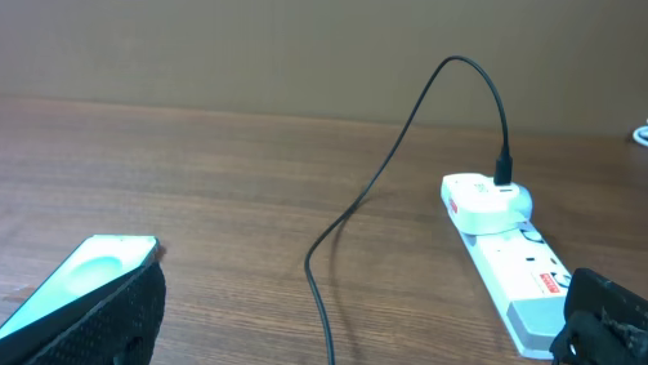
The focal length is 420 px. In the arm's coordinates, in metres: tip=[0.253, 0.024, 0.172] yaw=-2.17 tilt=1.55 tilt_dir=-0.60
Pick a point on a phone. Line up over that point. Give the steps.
Phone: at (107, 256)
Going straight down, the gripper lands: below the image
Gap right in the image ≈ -0.217 m
Gap up in the image ≈ 0.201 m
Image right, in the arm's axes = (cos(yaw), sin(yaw)) = (cos(-2.17), sin(-2.17)) = (-0.564, -0.826)
Image up, in the arm's axes = (-sin(yaw), cos(yaw)) = (0.826, -0.564)
Move = gap right × image right + gap up × image up = -0.217 × (-0.564, -0.826) + 0.201 × (0.826, -0.564) = (0.288, 0.066) m
New position = tip + move = (0.253, 0.024) + (0.288, 0.066) = (0.541, 0.090) m
Length of the move = √(0.288² + 0.066²) = 0.295 m
Lined up before moving (within 0.02 m)? 0.295 ≥ 0.02, so no
